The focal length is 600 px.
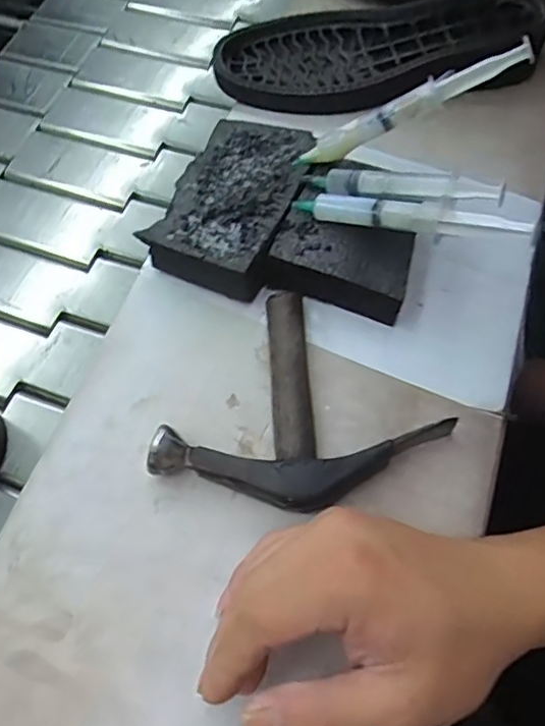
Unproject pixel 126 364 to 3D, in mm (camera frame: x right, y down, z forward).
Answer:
(-92, 0, 379)

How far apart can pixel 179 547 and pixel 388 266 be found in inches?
8.06

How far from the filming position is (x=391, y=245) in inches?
14.63

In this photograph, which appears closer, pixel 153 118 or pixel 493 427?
pixel 493 427

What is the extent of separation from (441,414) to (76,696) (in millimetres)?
245

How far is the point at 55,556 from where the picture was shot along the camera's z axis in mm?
329

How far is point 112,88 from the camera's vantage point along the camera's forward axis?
582mm

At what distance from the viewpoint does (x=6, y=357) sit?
448 mm

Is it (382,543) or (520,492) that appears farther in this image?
(520,492)

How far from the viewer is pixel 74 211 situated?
20.17 inches

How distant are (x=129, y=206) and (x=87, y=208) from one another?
0.128ft

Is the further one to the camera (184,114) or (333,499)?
(184,114)

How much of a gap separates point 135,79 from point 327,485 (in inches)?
18.18

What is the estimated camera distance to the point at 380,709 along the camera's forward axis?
9.46 inches

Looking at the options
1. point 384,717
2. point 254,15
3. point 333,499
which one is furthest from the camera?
point 254,15

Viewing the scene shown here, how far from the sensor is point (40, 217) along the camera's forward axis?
517mm

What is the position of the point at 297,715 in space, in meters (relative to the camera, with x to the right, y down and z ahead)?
(0.010, 0.136, 0.241)

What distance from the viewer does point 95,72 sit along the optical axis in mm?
593

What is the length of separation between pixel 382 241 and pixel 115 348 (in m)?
0.181

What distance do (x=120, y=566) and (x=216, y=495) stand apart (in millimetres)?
63

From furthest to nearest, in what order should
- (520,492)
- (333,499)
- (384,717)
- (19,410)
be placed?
(520,492) > (19,410) > (333,499) > (384,717)

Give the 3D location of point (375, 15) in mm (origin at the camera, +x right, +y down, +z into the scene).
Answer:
(85, -289, 491)

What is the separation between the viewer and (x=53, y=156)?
0.537 meters
